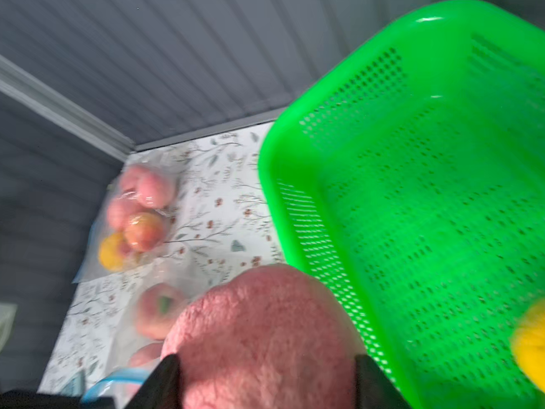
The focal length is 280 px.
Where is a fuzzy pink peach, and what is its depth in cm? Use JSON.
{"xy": [265, 343], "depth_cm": 8.3}
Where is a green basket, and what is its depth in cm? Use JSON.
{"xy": [471, 170], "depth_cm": 29.6}
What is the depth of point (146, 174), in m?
0.561
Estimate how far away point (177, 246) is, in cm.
52.8
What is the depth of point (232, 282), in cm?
10.0
